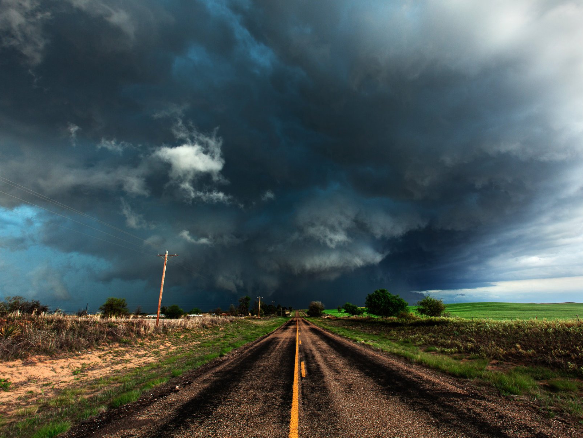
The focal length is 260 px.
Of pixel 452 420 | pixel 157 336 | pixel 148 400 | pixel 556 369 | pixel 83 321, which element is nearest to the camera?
pixel 452 420

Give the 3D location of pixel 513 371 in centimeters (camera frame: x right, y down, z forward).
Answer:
(1019, 708, 1123)

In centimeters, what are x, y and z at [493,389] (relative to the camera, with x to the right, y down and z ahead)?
(675, 574, 819)

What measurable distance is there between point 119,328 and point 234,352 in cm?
1099

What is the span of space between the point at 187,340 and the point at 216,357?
13725 millimetres

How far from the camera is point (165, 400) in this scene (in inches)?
308

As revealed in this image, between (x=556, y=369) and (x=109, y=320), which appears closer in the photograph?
(x=556, y=369)

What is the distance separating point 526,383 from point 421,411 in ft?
19.0

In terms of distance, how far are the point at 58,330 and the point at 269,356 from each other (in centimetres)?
1420

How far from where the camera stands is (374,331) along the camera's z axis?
120 feet

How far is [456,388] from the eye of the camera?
8.10 m

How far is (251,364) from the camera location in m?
13.3

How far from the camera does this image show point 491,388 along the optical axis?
832cm

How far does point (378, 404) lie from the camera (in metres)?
6.74

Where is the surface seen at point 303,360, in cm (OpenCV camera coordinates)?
(72, 782, 1392)

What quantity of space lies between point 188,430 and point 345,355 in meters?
11.6

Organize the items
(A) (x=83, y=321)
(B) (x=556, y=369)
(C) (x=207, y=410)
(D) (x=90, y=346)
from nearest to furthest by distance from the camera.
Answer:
(C) (x=207, y=410) < (B) (x=556, y=369) < (D) (x=90, y=346) < (A) (x=83, y=321)

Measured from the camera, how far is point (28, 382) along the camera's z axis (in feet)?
38.8

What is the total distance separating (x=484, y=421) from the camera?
550 cm

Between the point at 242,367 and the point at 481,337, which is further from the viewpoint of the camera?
the point at 481,337

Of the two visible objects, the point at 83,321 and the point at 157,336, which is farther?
the point at 157,336

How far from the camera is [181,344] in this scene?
2448 cm

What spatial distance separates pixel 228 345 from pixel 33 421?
15.6 meters
